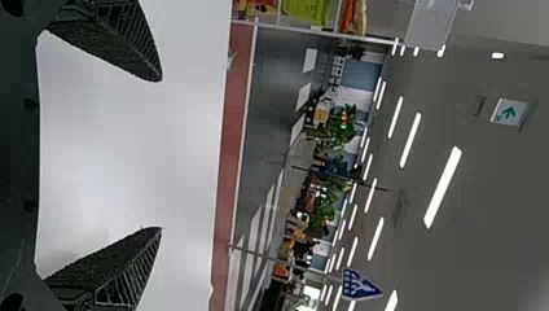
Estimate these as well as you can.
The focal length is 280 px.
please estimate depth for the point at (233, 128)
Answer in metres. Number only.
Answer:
3.02
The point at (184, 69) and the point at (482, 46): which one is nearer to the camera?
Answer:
point at (184, 69)
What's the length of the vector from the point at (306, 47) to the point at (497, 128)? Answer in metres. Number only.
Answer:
3.95
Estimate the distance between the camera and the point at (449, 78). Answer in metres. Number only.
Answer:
4.78
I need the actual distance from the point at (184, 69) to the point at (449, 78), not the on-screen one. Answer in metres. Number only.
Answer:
5.53
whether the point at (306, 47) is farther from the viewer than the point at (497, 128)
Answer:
Yes
